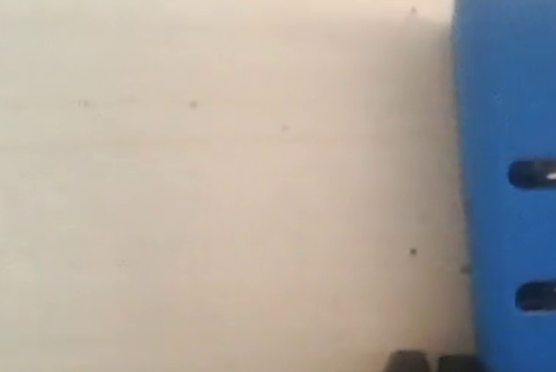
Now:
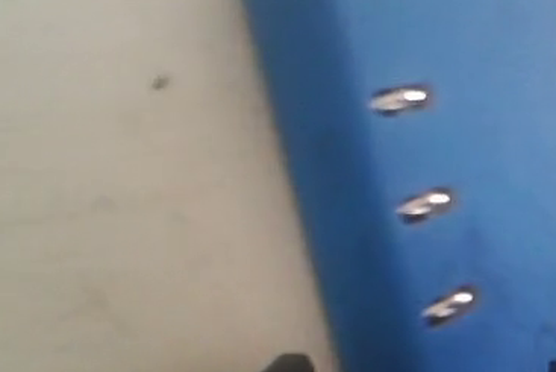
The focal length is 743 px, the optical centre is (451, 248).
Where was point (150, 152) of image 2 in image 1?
out of view
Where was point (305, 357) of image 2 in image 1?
on the gripper
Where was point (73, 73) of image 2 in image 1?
hidden
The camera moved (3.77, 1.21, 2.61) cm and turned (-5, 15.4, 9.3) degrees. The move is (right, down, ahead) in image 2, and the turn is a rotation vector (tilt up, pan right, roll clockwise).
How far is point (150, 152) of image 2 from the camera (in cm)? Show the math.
In image 1: out of view, so can't triangulate
Depth ≈ 12.2 cm
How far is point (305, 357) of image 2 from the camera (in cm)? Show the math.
In image 1: it moves with the camera, so can't triangulate
Depth ≈ 11.6 cm
